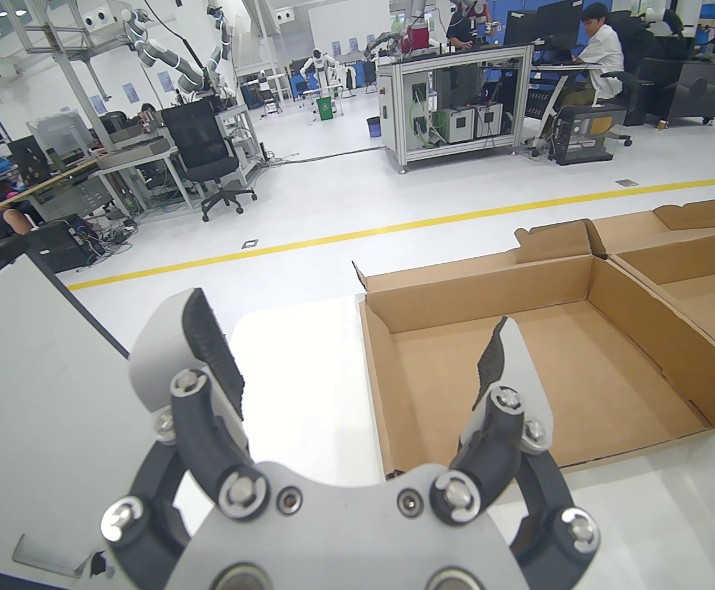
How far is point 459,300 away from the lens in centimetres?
39.2

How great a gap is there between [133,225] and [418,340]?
4095mm

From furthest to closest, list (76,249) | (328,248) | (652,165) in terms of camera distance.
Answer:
(76,249) > (652,165) > (328,248)

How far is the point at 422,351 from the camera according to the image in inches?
14.64

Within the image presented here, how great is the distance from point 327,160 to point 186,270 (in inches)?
98.12

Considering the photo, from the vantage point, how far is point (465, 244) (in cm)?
190.9

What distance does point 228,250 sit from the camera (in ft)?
7.85

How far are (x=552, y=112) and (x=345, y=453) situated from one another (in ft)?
12.32

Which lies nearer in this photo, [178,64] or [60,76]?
[178,64]

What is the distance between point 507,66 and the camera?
2.81m

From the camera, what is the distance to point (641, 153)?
260.9 cm

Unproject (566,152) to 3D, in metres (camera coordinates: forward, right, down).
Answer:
(2.589, 1.921, -1.310)

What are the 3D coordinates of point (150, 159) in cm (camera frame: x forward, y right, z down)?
(292.3, -221.6, -145.4)

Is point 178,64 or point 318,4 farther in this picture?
point 318,4

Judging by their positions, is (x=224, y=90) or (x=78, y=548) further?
(x=224, y=90)

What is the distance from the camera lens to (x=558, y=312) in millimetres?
388

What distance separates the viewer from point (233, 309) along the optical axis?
1.77 metres

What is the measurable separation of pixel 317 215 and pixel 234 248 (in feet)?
2.56

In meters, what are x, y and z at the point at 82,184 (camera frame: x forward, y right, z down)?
(3.081, -3.221, -1.305)

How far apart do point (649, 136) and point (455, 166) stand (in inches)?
90.14

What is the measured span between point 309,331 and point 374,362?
186mm

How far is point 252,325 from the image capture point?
47.3 cm

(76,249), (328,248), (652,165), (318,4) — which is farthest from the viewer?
(318,4)
